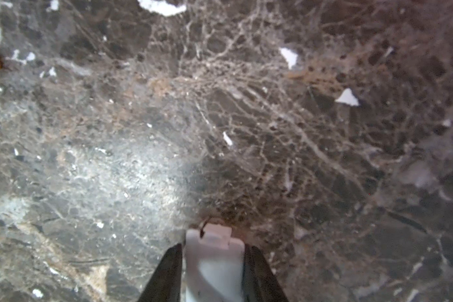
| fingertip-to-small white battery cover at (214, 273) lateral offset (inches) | right by 0.1 |
